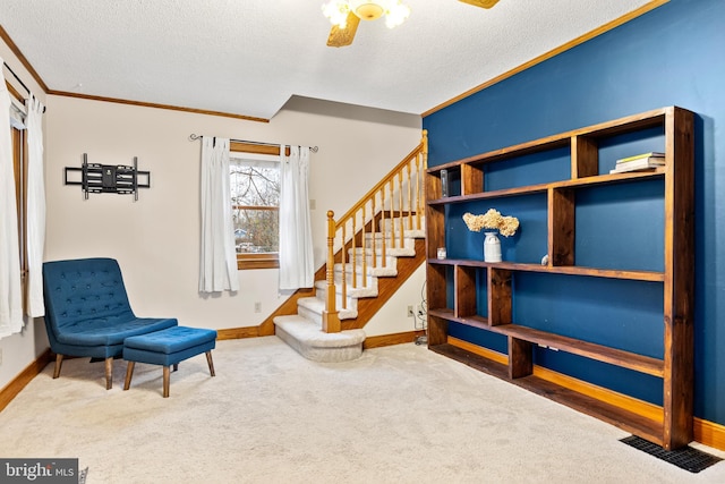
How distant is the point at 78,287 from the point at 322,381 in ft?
7.71

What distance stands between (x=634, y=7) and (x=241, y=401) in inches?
145

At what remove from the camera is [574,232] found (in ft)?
9.95

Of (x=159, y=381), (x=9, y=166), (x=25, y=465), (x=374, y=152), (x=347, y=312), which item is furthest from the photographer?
(x=374, y=152)

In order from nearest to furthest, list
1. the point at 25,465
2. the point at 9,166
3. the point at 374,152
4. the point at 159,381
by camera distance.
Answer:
the point at 25,465, the point at 9,166, the point at 159,381, the point at 374,152

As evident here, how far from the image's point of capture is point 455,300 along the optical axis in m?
3.85

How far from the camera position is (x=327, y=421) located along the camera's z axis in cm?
261

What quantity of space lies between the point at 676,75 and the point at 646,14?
1.57 feet

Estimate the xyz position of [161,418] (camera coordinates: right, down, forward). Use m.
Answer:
(-1.29, 1.13, 2.65)

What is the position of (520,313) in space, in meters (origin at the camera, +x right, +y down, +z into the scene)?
(1.34, 0.61, 3.52)

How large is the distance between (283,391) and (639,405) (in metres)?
2.42

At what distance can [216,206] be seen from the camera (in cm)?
459

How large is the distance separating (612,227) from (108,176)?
456 cm

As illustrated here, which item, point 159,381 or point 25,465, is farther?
point 159,381

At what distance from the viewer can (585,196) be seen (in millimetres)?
2975

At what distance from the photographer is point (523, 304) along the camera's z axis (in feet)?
11.4

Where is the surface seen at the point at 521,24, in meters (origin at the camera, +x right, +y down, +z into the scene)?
(1.09, -1.48, 2.82)

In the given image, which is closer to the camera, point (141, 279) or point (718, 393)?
point (718, 393)

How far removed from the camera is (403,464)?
2.11 metres

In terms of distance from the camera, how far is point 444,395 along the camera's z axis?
303 cm

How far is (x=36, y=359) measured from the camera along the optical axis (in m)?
3.59

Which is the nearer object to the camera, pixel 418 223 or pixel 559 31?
pixel 559 31

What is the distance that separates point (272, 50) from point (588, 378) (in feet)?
11.1
